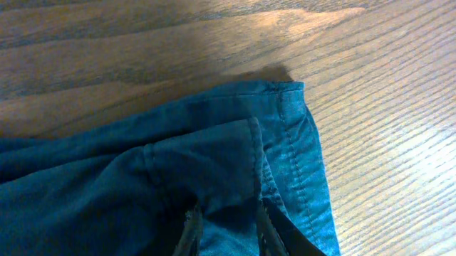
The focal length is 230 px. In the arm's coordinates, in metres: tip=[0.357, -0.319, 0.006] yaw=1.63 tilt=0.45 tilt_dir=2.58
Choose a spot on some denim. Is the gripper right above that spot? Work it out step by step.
Denim: at (178, 160)
Where the gripper would land: (224, 205)
Error right in the image ~ -0.020 m
Error up in the image ~ 0.021 m
Image right, in the arm's axes = (cos(yaw), sin(yaw)) = (cos(1.63), sin(1.63)) = (-0.059, 0.998)
Image up, in the arm's axes = (-sin(yaw), cos(yaw)) = (-0.998, -0.059)
Move = error right * image right + error up * image up = -0.020 * (-0.059, 0.998) + 0.021 * (-0.998, -0.059) = (-0.020, -0.021) m
Goal = tip + move = (0.357, -0.319) + (-0.020, -0.021) = (0.337, -0.340) m
Length of the move = sqrt((-0.020)**2 + (-0.021)**2) = 0.029 m
Lined up (within 0.02 m)? 0.029 >= 0.02, so no
